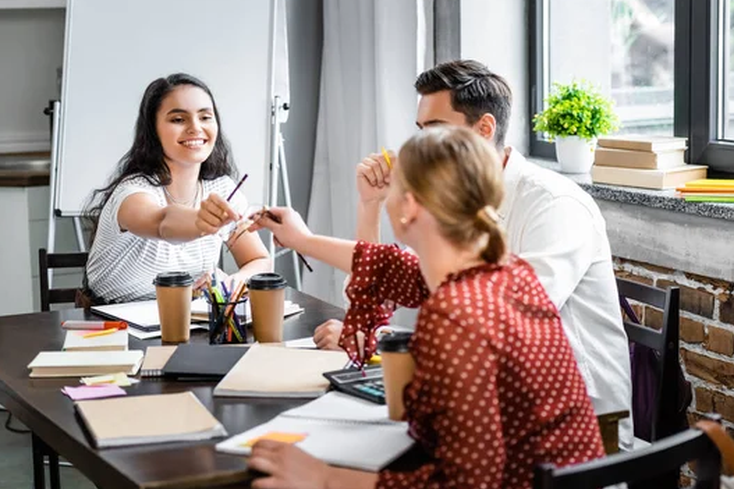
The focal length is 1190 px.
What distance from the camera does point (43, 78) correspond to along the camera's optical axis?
4.99 metres

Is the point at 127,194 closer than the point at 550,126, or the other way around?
the point at 127,194

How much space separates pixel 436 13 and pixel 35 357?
2098mm

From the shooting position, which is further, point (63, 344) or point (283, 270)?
point (283, 270)

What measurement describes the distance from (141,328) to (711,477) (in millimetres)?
1285

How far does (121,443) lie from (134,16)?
2439mm

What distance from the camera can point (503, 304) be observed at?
149cm

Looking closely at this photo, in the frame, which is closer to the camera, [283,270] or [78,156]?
[78,156]

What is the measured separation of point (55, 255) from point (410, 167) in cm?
171

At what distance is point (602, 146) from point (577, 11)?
27.1 inches

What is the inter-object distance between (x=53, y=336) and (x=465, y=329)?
1202mm

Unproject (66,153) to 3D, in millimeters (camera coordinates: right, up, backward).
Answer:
(-965, 290, -3802)

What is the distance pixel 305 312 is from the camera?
253 centimetres

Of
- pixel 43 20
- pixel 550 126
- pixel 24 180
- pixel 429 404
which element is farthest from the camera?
pixel 43 20

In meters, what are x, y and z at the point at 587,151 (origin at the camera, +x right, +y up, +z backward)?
(0.63, 0.27, -3.37)

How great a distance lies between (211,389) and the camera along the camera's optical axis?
1942 mm

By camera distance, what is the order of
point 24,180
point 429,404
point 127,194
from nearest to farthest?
point 429,404 → point 127,194 → point 24,180

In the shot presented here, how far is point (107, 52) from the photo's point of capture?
381 centimetres

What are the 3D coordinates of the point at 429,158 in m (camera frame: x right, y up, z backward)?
(0.08, 0.11, -1.52)

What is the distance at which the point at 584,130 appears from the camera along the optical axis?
331 centimetres

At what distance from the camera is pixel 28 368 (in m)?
2.10

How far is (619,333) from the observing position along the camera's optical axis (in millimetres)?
2255

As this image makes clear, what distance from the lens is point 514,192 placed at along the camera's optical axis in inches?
90.6
